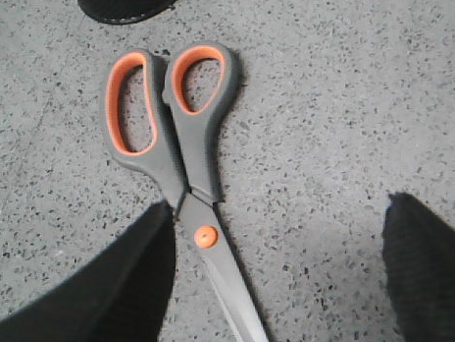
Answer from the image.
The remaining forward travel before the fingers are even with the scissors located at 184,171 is 11.5 centimetres.
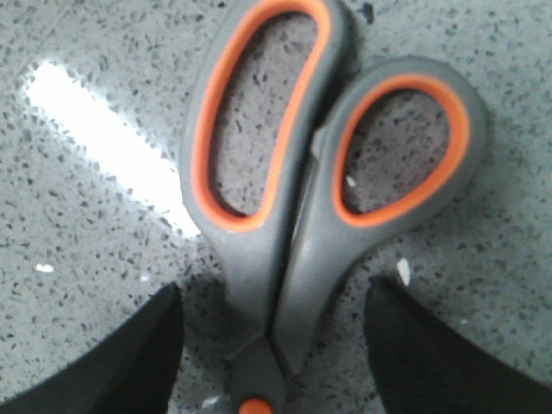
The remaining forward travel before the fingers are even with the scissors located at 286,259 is 0.9 centimetres.
